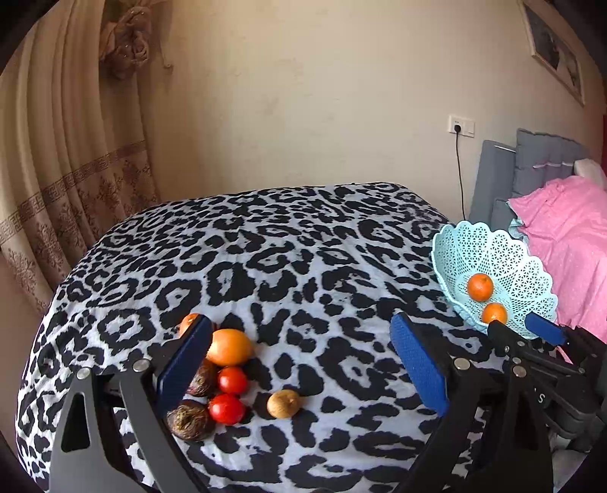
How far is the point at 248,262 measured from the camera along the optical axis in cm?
32.3

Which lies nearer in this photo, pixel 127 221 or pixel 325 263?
pixel 325 263

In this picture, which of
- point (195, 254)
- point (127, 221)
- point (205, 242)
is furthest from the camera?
point (127, 221)

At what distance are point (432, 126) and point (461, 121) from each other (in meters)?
0.195

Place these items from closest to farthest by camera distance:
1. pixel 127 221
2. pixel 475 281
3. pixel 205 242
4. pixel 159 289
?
pixel 475 281 < pixel 159 289 < pixel 205 242 < pixel 127 221

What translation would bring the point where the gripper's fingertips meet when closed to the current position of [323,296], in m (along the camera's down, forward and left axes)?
(0.021, 0.148, -0.028)

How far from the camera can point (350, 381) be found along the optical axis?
0.628 feet

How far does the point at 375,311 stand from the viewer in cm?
25.6

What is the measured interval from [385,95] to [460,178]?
592 mm

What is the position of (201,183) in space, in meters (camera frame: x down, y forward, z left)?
(-0.322, 1.019, 0.476)

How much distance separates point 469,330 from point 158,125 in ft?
4.209

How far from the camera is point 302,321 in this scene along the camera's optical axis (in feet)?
0.823

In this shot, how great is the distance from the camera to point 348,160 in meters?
0.978

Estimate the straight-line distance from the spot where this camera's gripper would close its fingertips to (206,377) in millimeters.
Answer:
119

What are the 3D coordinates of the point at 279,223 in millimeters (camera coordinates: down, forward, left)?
(-49, 417, 38)

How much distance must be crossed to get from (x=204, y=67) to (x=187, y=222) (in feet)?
2.685

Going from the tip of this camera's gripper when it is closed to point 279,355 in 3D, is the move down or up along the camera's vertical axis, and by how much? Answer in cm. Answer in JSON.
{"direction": "down", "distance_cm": 7.0}

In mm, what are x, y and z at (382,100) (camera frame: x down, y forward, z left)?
(-659, 823, -360)

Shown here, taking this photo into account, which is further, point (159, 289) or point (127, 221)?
point (127, 221)

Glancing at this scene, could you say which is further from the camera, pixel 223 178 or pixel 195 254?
pixel 223 178

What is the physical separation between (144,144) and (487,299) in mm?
1301

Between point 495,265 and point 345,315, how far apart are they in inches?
10.75

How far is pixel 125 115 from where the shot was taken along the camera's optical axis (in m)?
0.709

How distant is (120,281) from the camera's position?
0.288m

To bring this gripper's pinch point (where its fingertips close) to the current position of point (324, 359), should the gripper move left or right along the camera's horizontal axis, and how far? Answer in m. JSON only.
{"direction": "right", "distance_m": 0.024}

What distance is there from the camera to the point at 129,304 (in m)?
0.251

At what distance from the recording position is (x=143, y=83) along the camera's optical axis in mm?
702
